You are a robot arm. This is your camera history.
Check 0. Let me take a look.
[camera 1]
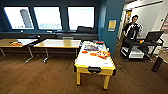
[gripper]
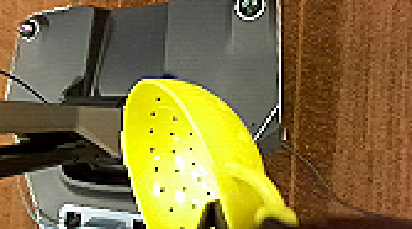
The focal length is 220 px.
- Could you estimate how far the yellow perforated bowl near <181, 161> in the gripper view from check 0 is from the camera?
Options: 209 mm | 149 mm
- 209 mm
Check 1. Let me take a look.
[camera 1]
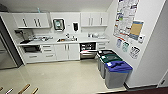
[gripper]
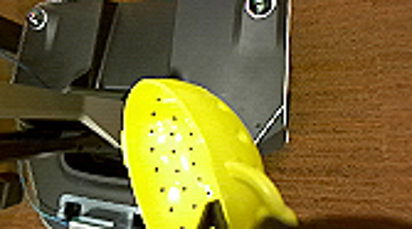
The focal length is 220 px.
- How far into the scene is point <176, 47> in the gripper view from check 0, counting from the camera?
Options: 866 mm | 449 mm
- 449 mm
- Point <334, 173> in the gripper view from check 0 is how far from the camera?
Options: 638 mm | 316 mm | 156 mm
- 638 mm
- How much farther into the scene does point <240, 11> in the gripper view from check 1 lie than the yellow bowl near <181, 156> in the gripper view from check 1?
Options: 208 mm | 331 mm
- 208 mm
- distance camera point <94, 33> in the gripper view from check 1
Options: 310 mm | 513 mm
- 513 mm
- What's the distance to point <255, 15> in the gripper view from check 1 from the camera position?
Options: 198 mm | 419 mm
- 419 mm
